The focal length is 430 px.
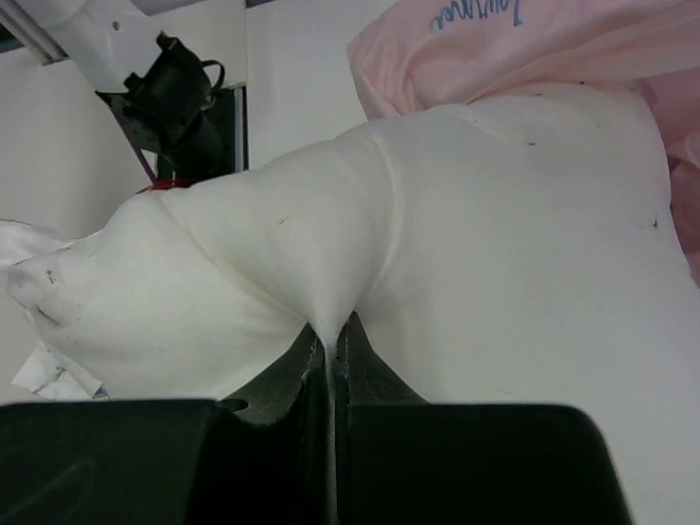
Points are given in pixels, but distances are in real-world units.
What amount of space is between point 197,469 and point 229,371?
127 millimetres

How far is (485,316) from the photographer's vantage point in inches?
6.09

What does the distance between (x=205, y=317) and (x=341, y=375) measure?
0.250 ft

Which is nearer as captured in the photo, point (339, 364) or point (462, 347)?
point (339, 364)

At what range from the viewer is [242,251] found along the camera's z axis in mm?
147

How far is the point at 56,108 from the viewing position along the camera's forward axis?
59.7 cm

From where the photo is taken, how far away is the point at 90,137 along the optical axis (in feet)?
1.83

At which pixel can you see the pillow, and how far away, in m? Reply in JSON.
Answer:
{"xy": [492, 219], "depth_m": 0.165}

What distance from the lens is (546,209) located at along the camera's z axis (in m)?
0.17

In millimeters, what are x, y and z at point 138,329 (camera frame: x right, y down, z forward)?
(-76, 23, 152)

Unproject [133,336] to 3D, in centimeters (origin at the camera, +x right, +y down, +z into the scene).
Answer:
(-7.7, 2.5, 15.3)

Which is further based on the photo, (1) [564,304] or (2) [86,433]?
(1) [564,304]

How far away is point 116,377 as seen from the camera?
6.26 inches

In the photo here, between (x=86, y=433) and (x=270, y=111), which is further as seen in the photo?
(x=270, y=111)

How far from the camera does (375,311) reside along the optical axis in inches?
6.05

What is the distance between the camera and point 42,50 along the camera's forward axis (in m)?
0.63

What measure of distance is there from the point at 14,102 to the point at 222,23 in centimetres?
33.2

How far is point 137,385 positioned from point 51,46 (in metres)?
0.69
